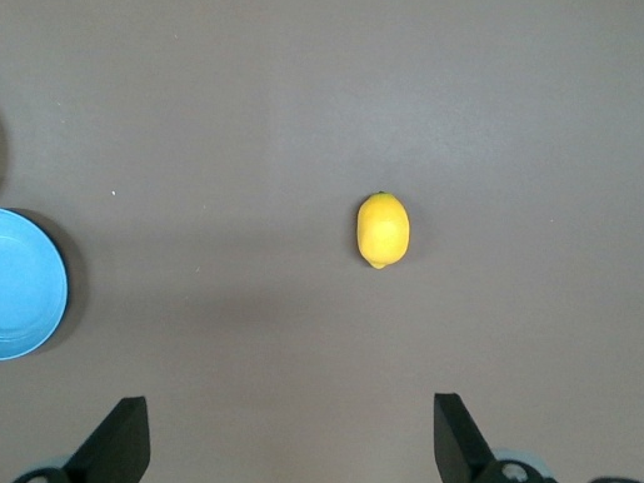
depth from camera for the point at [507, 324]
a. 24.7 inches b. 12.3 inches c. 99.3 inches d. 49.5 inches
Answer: a
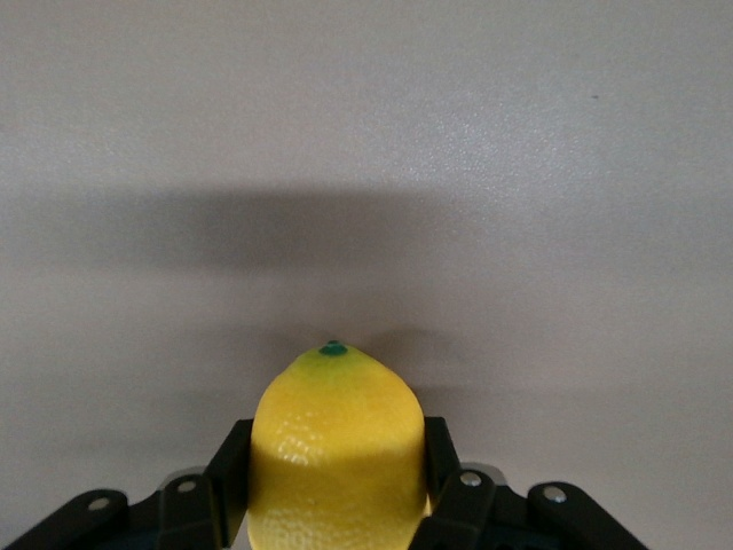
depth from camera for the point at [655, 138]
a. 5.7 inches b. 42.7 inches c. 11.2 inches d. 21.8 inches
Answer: a
